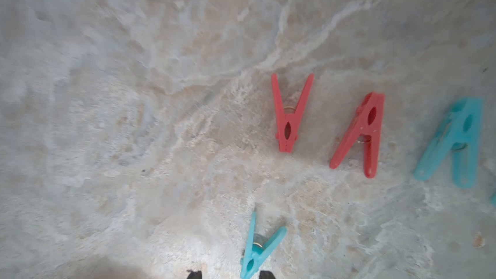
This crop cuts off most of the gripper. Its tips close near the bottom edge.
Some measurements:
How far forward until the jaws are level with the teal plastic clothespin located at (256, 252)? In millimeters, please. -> 54
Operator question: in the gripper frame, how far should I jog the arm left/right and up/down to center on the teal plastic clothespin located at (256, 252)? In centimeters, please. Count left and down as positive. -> [-2.1, 4.6]
